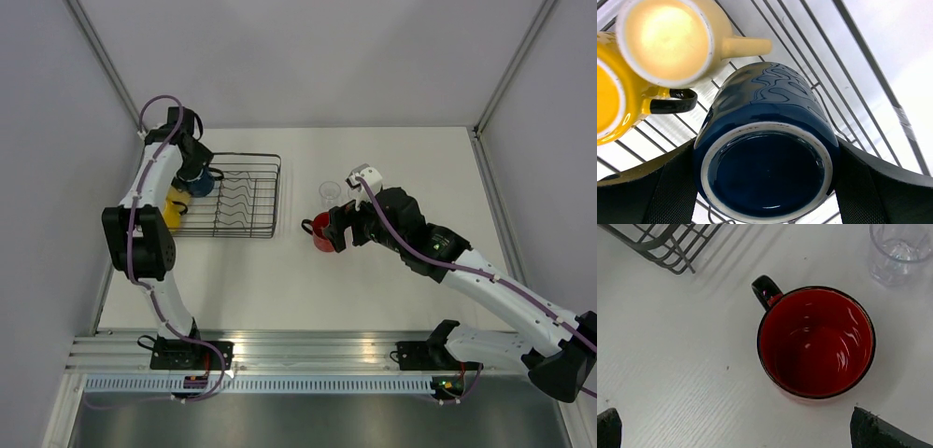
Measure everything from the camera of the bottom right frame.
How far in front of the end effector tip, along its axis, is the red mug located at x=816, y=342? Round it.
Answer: About 0.18 meters
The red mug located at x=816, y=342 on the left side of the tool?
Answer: No
